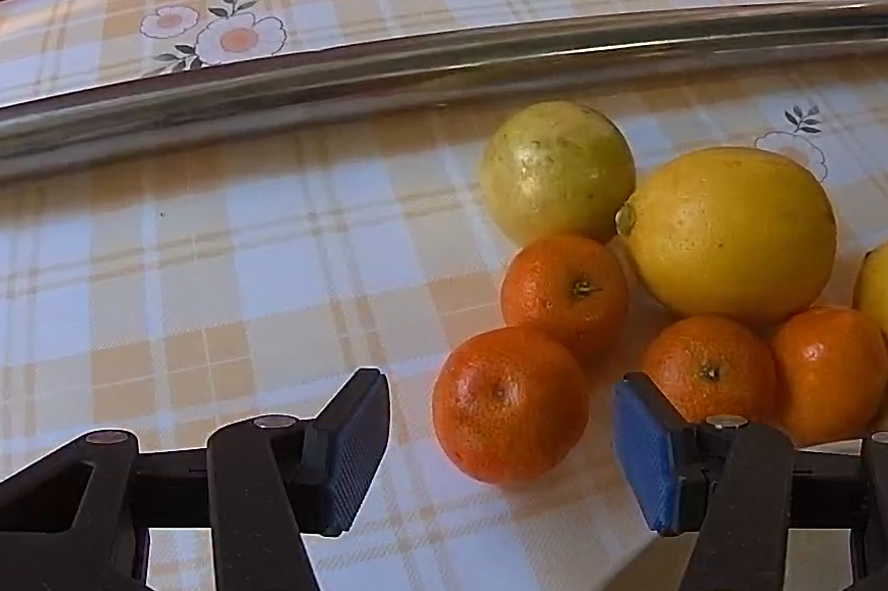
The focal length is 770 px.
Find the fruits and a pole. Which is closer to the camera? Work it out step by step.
Fruits: pixel (726, 231), depth ≈ 19.6 cm
Pole: pixel (410, 87), depth ≈ 26.3 cm
Depths: 19.6 < 26.3
Answer: fruits
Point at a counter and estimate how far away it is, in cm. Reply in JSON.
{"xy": [102, 283], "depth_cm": 21.5}
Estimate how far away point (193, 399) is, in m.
0.195
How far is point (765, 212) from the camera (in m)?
0.196
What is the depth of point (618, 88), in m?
0.298
